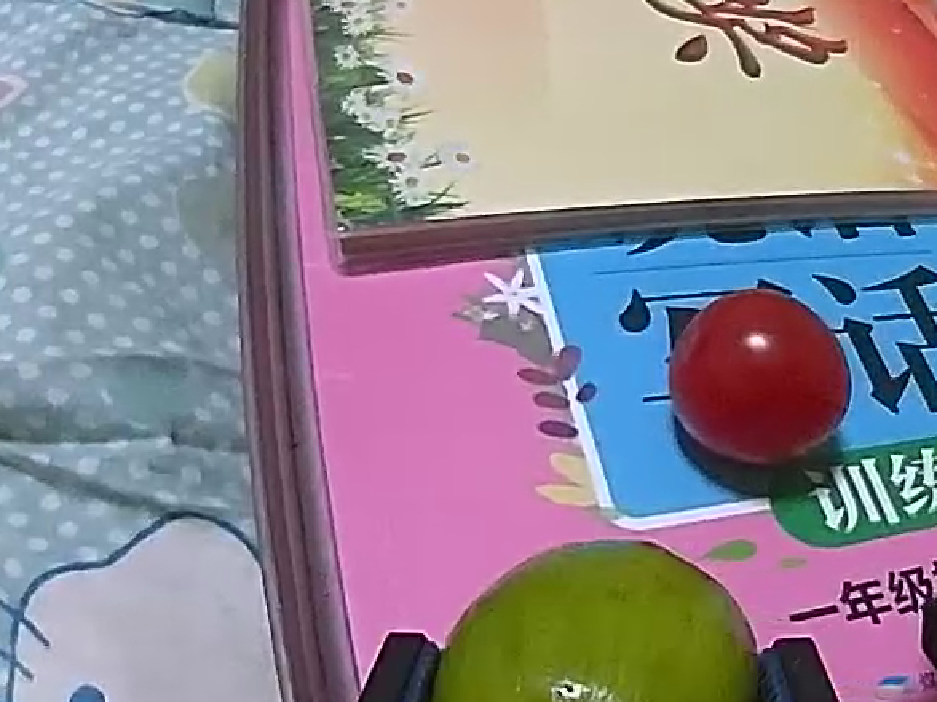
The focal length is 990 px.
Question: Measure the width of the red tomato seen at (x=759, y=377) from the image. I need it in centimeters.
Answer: 3.2 cm

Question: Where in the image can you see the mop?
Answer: No mop in view, so I can't say.

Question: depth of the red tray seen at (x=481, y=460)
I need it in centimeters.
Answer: I can't spot any red tray.

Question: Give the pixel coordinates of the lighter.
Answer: I can't find the lighter in this picture.

